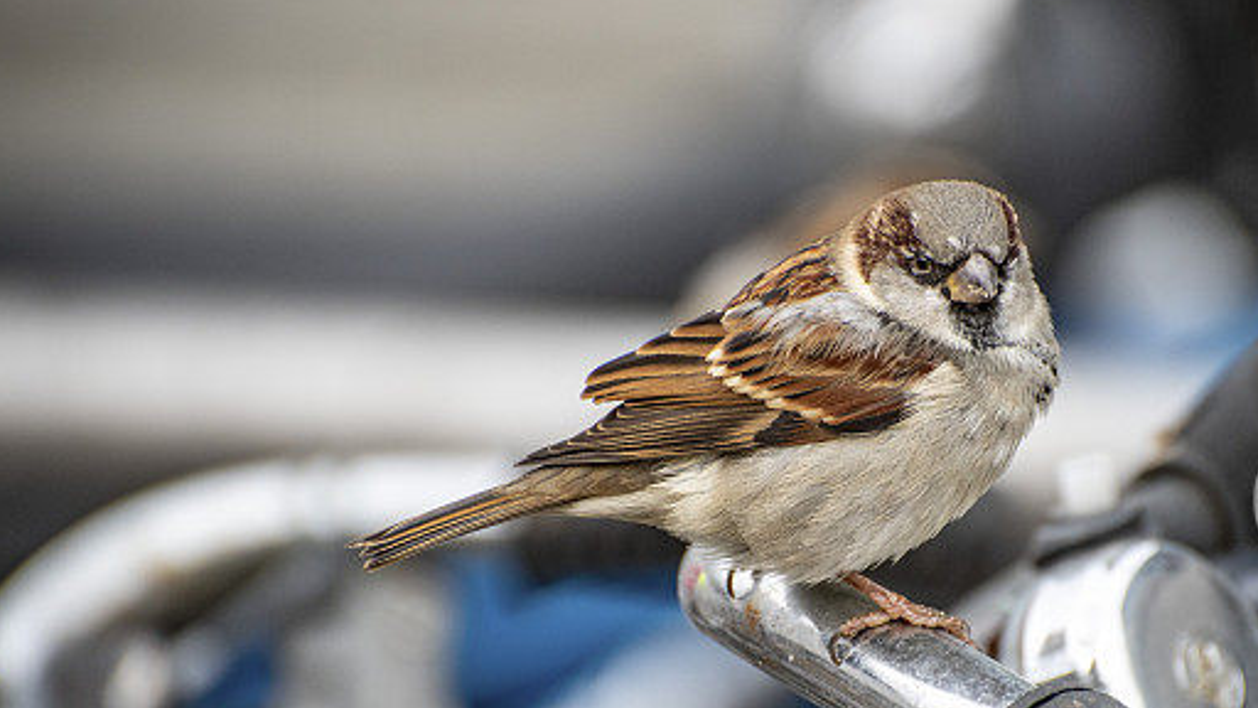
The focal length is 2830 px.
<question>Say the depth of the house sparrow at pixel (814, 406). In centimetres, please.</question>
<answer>Estimated at 50.8 cm.</answer>
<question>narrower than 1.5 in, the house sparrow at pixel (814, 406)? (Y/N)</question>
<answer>N</answer>
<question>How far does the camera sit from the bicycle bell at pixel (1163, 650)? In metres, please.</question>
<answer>0.526 m from the camera.</answer>
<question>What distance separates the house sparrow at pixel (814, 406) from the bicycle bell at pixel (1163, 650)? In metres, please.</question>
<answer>Roughly 0.081 m.</answer>
